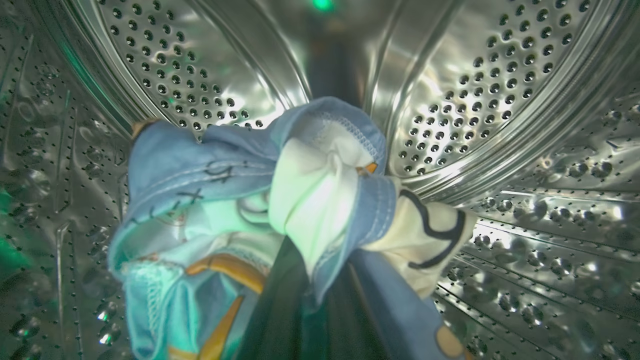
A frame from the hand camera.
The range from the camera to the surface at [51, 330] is 15 cm.
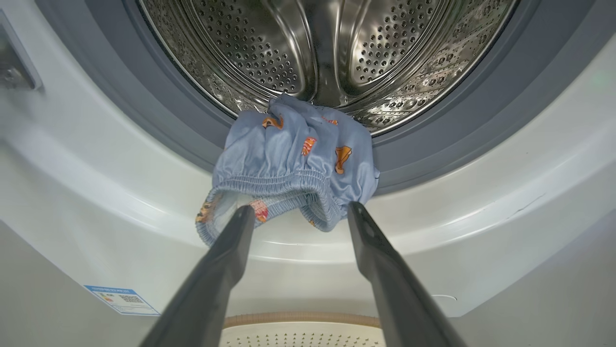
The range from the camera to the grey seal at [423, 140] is 21 cm.
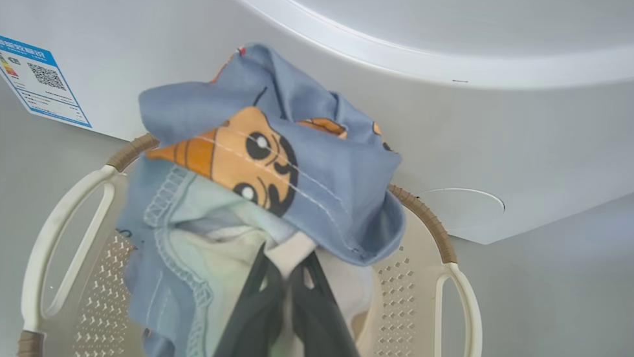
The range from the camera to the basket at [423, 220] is 29 cm.
